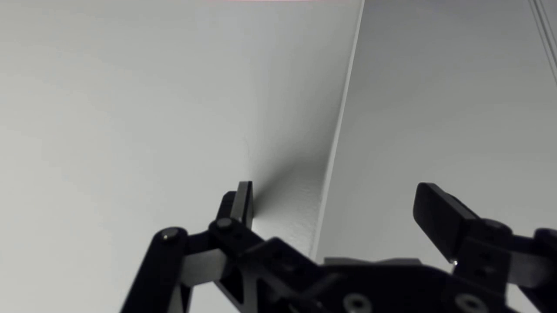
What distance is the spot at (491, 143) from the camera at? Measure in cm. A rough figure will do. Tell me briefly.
65 cm or so.
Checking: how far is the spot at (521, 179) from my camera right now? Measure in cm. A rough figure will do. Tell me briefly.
Estimated at 62 cm.
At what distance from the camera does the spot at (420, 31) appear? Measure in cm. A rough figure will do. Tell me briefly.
The depth is 79 cm.
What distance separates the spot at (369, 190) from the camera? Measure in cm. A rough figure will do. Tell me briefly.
Estimated at 51 cm.
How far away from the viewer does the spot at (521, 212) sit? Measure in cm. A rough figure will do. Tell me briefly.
Estimated at 58 cm.
